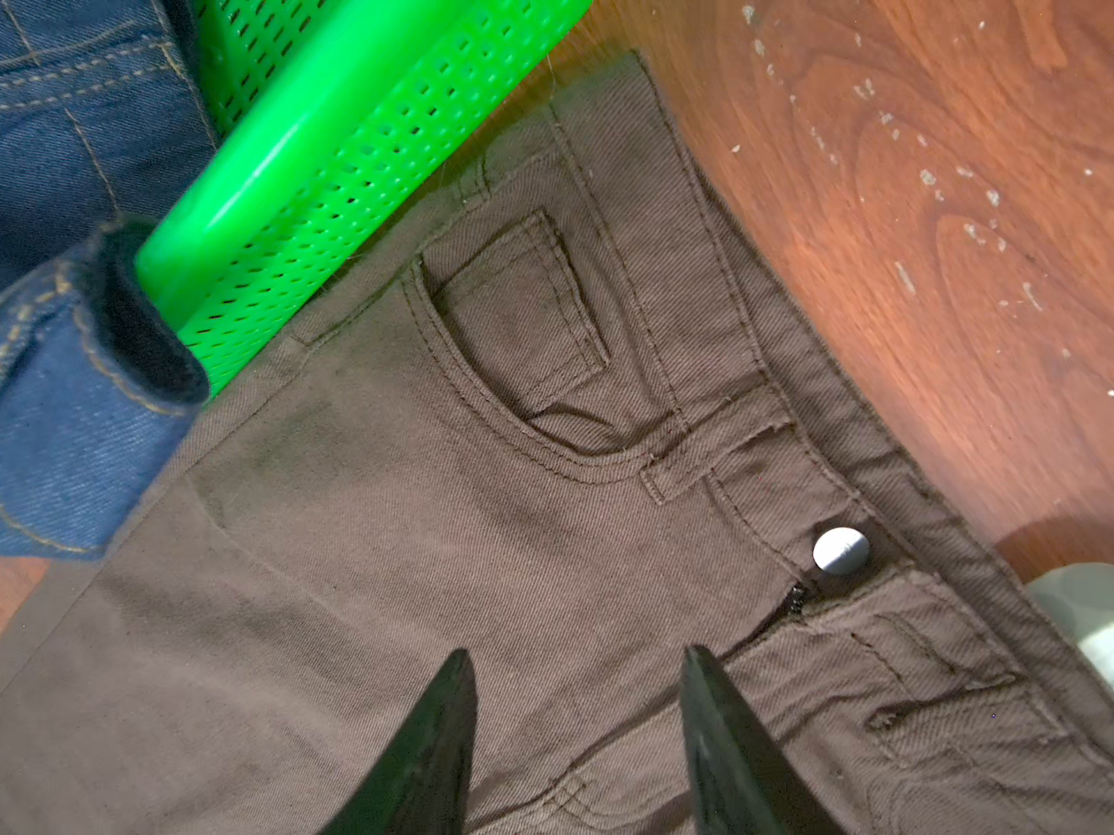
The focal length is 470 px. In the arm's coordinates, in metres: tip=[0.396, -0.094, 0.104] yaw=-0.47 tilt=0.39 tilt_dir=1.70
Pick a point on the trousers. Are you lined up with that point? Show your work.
Trousers: pixel (538, 454)
Where the gripper would land: (645, 522)
Error right in the picture ~ -0.042 m
Error up in the picture ~ 0.023 m
Picture right, in the arm's axes = (cos(yaw), sin(yaw)) = (cos(-0.47), sin(-0.47)) = (0.892, -0.453)
Picture up, in the arm's axes = (-sin(yaw), cos(yaw)) = (0.453, 0.892)
Move = error right * picture right + error up * picture up = -0.042 * (0.892, -0.453) + 0.023 * (0.453, 0.892) = (-0.027, 0.040) m
Goal = tip + move = (0.396, -0.094) + (-0.027, 0.040) = (0.369, -0.054) m
Distance to move = sqrt((-0.027)**2 + 0.040**2) = 0.048 m
Lined up (within 0.02 m)? 0.048 >= 0.02, so no
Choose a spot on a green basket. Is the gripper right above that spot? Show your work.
Green basket: pixel (390, 74)
Where the gripper would land: (645, 522)
Error right in the picture ~ -0.052 m
Error up in the picture ~ 0.120 m
Picture right, in the arm's axes = (cos(yaw), sin(yaw)) = (cos(-0.47), sin(-0.47)) = (0.892, -0.453)
Picture up, in the arm's axes = (-sin(yaw), cos(yaw)) = (0.453, 0.892)
Move = error right * picture right + error up * picture up = -0.052 * (0.892, -0.453) + 0.120 * (0.453, 0.892) = (0.008, 0.131) m
Goal = tip + move = (0.396, -0.094) + (0.008, 0.131) = (0.404, 0.037) m
Distance to move = sqrt(0.008**2 + 0.131**2) = 0.131 m
Lined up (within 0.02 m)? 0.131 >= 0.02, so no
